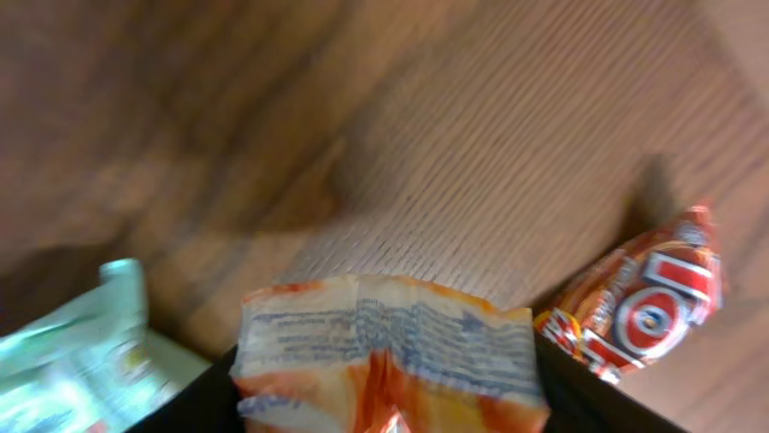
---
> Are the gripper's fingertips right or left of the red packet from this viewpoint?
left
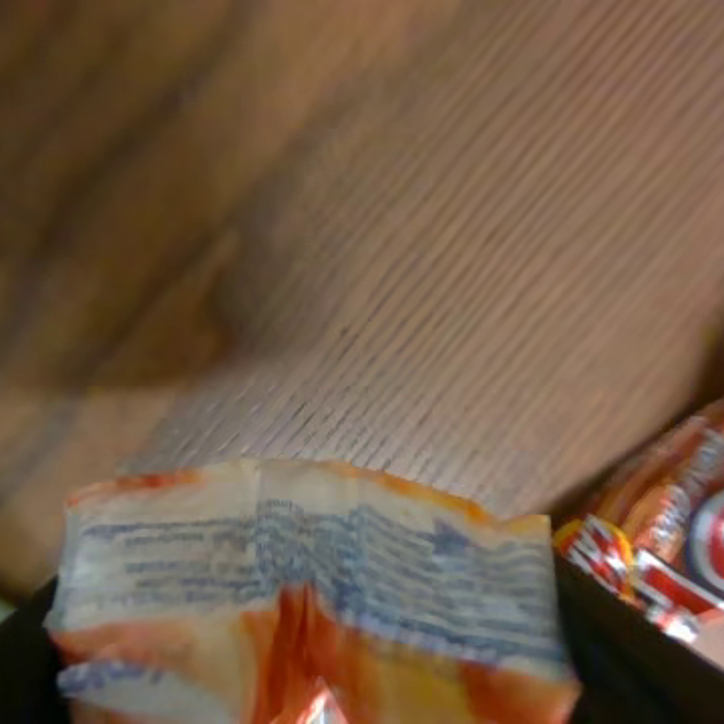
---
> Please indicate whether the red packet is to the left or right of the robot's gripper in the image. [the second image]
right
